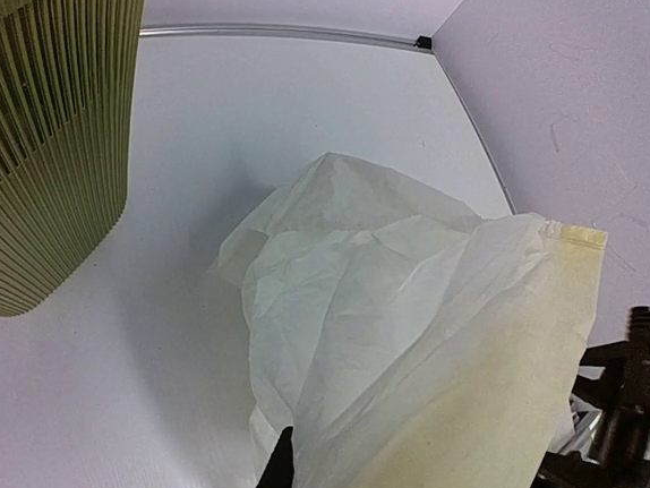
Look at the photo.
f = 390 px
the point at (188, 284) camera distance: 13.4 in
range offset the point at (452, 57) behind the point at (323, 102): 6.3 in
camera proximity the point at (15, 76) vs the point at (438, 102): the point at (15, 76)
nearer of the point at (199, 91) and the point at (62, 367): the point at (62, 367)
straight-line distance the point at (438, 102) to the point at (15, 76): 23.7 in
